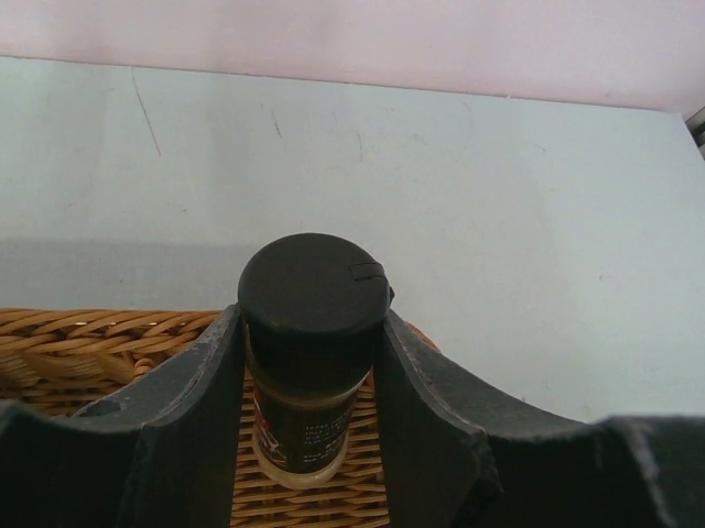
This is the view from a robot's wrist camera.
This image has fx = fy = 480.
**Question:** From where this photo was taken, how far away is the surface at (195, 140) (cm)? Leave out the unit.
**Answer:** 29.3

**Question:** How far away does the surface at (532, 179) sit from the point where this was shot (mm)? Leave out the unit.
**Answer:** 345

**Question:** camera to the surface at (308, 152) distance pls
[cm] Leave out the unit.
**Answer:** 30.9

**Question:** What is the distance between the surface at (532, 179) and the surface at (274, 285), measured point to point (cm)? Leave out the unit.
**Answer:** 27.2

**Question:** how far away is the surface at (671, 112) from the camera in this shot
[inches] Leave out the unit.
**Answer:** 17.0

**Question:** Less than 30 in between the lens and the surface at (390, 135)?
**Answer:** Yes.

